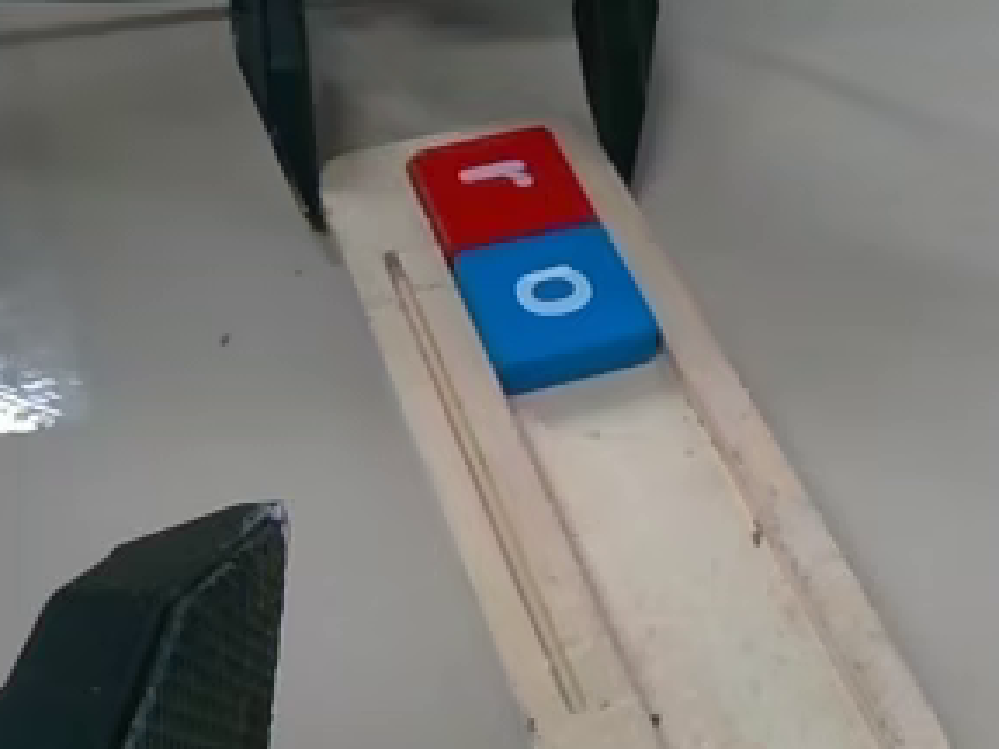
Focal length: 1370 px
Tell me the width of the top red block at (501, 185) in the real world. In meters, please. 0.031
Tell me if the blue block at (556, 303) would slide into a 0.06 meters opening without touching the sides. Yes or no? Yes
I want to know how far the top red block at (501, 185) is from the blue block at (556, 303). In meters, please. 0.035
